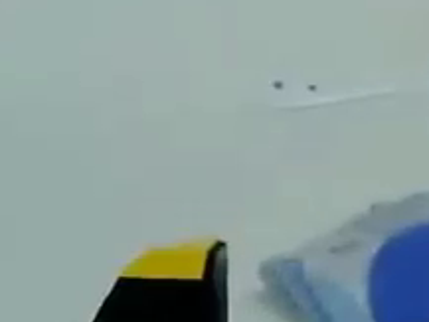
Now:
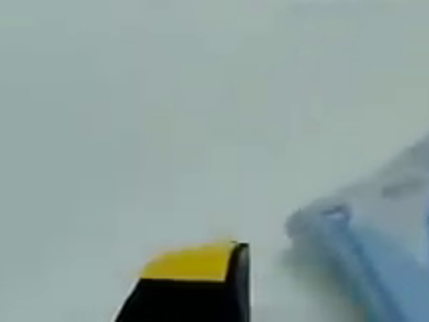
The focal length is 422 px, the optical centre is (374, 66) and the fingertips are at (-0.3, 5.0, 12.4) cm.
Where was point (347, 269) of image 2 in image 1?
[301, 305]
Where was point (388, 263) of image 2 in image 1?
[333, 302]
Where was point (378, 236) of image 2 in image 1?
[325, 281]
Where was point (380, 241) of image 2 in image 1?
[327, 286]
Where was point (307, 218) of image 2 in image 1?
[271, 266]
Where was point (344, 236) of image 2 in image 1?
[299, 280]
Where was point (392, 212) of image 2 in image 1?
[337, 264]
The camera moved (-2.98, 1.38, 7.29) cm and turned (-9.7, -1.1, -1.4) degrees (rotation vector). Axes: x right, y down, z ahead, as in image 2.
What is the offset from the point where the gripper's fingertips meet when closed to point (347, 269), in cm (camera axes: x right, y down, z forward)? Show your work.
In image 1: (301, 305)
Lens distortion: too large to triangulate
Depth by eye ≈ 15.1 cm
Right of the camera ≈ -1.1 cm
Down from the camera ≈ 7.9 cm
From the fingertips = (right, down, depth) - fingertips = (-1.1, 7.9, 15.1) - (-0.3, 5.0, 12.4) = (-0.8, 2.9, 2.7) cm
Between the fingers? no
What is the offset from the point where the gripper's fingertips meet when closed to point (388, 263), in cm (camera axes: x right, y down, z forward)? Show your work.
In image 1: (333, 302)
Lens distortion: too large to triangulate
Depth by eye ≈ 16.8 cm
Right of the camera ≈ 0.6 cm
Down from the camera ≈ 8.5 cm
From the fingertips = (right, down, depth) - fingertips = (0.6, 8.5, 16.8) - (-0.3, 5.0, 12.4) = (0.9, 3.5, 4.4) cm
Between the fingers? no
